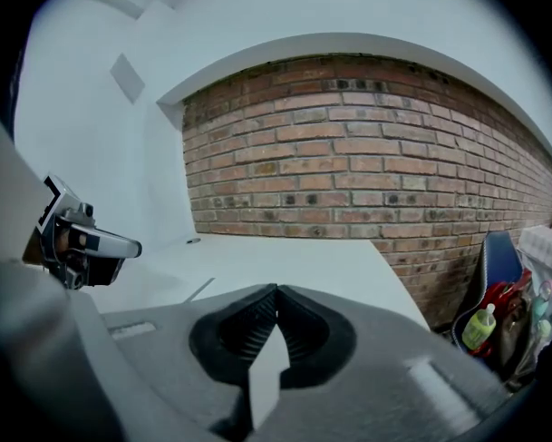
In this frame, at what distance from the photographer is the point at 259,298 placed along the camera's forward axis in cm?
8.6

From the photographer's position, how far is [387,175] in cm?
38.1

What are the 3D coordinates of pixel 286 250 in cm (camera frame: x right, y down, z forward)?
(3.6, 9.6, 44.6)

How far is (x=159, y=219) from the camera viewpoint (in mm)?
495

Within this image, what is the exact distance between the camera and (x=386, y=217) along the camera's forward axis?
1.367ft

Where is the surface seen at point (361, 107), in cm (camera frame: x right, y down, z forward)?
(29.1, -38.4, 34.2)

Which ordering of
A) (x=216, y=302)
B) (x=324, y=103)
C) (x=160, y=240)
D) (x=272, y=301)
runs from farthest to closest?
(x=160, y=240)
(x=324, y=103)
(x=272, y=301)
(x=216, y=302)

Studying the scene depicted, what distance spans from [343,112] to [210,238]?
2.368 ft

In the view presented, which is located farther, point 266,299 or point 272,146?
point 272,146

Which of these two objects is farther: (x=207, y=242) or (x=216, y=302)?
(x=207, y=242)

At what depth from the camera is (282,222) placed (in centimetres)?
52.7

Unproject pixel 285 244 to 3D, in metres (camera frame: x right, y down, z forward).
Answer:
(0.036, 0.084, 0.487)

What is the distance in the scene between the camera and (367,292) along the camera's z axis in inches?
9.11

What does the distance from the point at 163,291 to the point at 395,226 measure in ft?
2.43

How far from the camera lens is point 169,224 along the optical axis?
0.54 m

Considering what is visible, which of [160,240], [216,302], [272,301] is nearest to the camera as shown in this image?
[216,302]

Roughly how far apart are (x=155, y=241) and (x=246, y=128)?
1.992ft

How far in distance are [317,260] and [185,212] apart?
2.096 ft

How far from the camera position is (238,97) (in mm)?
435

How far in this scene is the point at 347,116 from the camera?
0.36 metres

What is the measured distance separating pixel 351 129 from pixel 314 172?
0.653 ft

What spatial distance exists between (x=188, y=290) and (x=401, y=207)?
2.272ft

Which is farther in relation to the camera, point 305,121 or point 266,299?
point 305,121
